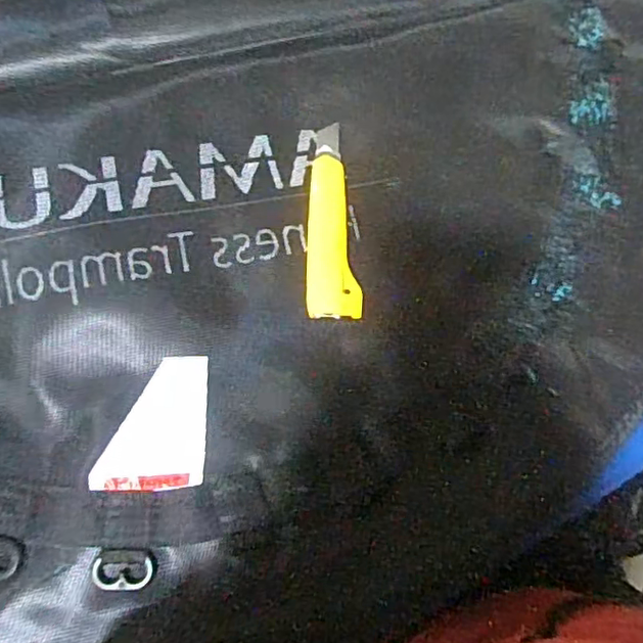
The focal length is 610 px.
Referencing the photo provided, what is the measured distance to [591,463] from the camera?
1.422 ft

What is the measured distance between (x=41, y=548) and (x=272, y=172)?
1.044 ft

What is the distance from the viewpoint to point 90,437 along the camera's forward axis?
0.44 meters

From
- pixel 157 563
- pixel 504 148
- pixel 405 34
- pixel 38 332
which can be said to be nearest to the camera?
pixel 157 563

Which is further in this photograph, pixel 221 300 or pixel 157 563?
pixel 221 300

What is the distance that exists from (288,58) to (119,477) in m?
0.38

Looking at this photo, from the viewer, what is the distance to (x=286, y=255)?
47.9 cm

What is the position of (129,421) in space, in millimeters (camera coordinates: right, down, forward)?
(-134, 70, 428)

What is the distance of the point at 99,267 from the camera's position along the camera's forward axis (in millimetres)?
451

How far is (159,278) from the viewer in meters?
0.46

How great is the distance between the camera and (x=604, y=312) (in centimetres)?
46.5

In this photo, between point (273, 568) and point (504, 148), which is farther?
point (504, 148)

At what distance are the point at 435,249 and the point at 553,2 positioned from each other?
25.9cm

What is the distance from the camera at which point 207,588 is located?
40.1cm

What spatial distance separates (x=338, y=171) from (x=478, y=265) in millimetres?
132

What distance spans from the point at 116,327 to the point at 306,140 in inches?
8.27

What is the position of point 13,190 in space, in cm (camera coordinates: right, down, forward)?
(-22.8, -9.7, 46.1)

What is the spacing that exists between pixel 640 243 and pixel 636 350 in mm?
89

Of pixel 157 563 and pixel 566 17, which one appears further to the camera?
pixel 566 17

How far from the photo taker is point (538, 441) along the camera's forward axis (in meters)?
0.44

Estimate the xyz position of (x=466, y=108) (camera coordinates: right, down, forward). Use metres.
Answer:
(0.121, -0.178, 0.513)

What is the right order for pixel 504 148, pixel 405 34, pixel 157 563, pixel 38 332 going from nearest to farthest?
pixel 157 563
pixel 38 332
pixel 504 148
pixel 405 34

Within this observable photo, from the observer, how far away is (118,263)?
45.4cm
